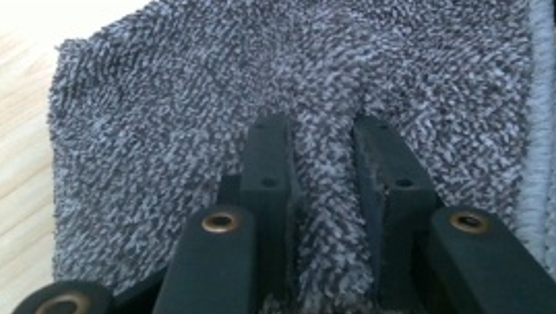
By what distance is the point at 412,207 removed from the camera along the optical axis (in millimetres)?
75

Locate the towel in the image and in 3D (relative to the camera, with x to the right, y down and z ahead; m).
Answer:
(251, 40), at (-0.008, -0.035, 0.131)

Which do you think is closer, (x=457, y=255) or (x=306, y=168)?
(x=457, y=255)

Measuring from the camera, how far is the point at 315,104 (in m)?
0.102

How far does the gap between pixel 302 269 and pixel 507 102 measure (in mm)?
58

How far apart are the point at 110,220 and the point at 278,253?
0.045 m

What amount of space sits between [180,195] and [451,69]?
70 millimetres

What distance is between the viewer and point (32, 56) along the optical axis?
19.6 centimetres

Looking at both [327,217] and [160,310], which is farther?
[327,217]

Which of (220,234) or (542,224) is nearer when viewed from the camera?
(220,234)

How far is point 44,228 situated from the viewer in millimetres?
156

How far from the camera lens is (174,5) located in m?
0.141

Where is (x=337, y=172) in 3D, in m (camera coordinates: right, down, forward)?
(0.012, 0.003, 0.093)

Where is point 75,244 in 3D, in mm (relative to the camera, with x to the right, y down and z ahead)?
(-46, 20, 102)

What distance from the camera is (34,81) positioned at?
18.9cm

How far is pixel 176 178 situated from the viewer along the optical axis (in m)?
0.102

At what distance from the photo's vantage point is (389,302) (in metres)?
0.080

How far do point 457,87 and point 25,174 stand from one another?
15.1cm
